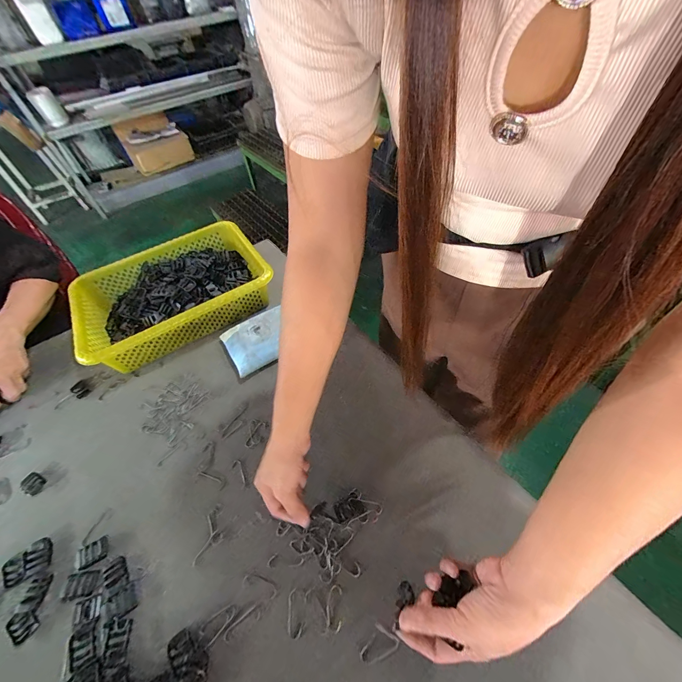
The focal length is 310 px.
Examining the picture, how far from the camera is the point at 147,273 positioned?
0.666 m

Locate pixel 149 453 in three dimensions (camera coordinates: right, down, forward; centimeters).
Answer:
(-29.5, 17.3, 47.4)

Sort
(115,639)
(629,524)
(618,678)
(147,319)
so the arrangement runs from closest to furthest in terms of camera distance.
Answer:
1. (629,524)
2. (618,678)
3. (115,639)
4. (147,319)

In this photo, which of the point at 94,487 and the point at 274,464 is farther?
the point at 94,487

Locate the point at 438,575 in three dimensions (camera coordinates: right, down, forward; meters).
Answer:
(0.095, 0.228, 0.300)

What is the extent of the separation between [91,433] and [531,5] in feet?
2.238

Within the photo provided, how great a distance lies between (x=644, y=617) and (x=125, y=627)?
574mm

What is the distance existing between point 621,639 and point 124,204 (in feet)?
9.625

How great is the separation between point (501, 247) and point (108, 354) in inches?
23.16

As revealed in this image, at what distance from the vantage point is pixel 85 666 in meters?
0.340

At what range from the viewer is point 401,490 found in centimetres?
42.1

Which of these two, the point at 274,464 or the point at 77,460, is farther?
the point at 77,460

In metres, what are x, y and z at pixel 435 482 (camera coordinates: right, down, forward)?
(0.131, 0.195, 0.424)

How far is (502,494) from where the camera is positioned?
39.7cm

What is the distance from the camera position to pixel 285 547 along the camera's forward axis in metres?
0.393

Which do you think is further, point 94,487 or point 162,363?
point 162,363

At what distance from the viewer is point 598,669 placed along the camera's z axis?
31.0 cm

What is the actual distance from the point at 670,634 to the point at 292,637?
0.397 meters

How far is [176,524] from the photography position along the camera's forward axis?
0.413 m

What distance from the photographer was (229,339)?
57.4 centimetres

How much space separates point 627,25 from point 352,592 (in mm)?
493

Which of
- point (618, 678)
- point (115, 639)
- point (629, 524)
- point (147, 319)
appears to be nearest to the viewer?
point (629, 524)

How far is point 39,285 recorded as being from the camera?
67.7 centimetres
